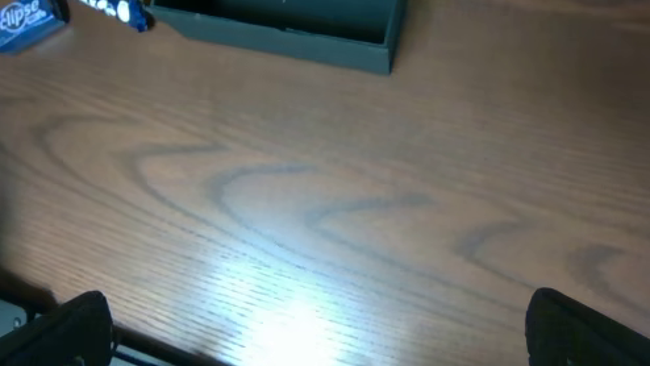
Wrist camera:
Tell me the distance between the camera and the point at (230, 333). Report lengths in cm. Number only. 40.8
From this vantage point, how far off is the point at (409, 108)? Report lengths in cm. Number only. 38.3
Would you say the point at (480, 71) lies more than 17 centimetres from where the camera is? yes
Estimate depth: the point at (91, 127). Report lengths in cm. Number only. 43.1
